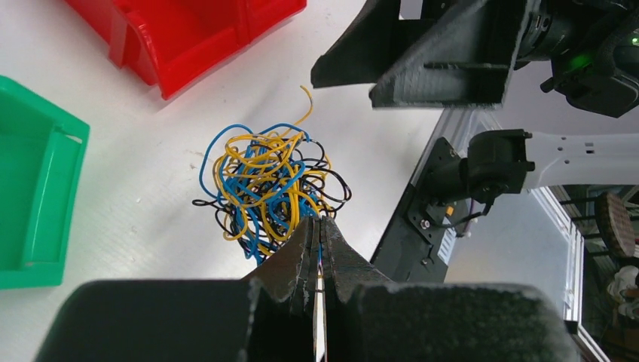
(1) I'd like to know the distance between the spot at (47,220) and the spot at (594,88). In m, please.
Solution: 0.418
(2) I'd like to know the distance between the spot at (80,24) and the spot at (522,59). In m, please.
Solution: 0.384
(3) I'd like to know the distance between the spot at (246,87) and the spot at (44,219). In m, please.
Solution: 0.236
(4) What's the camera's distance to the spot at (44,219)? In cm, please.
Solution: 21.2
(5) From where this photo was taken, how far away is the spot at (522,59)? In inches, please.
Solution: 10.2
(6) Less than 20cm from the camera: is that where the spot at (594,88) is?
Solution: No.
